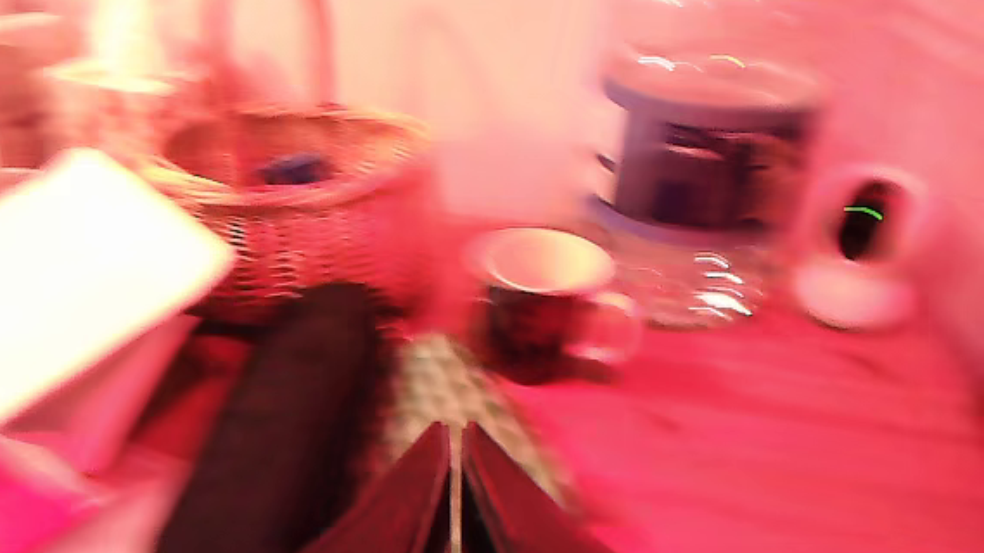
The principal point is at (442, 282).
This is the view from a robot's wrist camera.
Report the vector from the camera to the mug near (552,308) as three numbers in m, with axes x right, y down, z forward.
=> 0.068, 0.016, 0.479
